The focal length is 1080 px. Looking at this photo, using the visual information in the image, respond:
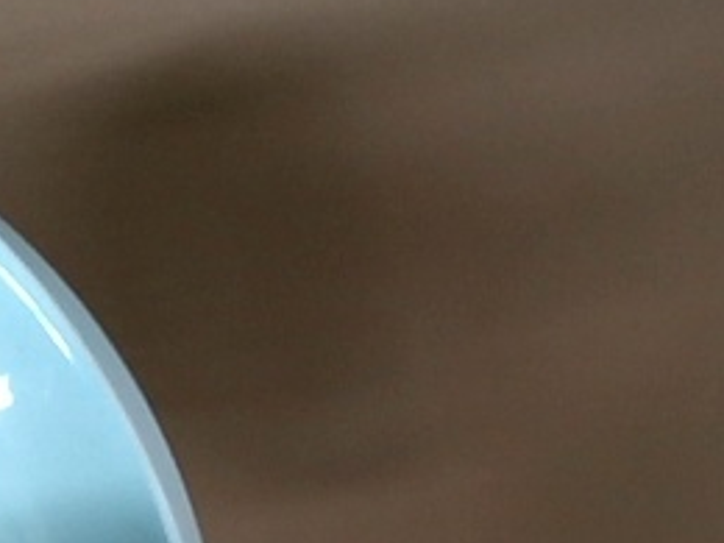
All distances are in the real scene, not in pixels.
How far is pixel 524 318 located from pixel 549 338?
0.54 inches

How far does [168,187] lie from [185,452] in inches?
4.83

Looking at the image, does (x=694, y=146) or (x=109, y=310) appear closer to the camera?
(x=694, y=146)

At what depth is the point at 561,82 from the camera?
0.426 metres

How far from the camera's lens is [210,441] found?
48.1 cm

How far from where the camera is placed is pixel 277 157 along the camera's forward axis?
17.31 inches

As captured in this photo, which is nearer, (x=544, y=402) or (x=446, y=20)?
(x=446, y=20)

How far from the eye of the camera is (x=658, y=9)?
416 mm

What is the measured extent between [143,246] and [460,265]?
13.4 centimetres

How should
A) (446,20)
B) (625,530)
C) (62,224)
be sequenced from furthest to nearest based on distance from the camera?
(625,530) > (62,224) > (446,20)

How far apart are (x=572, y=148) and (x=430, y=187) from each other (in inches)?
2.26

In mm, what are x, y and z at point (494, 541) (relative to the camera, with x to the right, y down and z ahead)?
(60, 123, 489)

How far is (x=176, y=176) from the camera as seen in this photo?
44.4cm

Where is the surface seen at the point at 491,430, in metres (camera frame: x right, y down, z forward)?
(0.056, 0.069, 0.472)

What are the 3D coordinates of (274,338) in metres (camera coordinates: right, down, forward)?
(-0.038, 0.029, 0.464)

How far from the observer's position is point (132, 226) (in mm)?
452

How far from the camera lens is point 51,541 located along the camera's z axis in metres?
0.174

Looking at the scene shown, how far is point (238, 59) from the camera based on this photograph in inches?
16.87

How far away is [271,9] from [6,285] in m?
0.278

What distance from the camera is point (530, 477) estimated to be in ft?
1.569

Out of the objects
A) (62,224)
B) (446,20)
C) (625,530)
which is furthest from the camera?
(625,530)

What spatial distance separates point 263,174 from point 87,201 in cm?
7.6
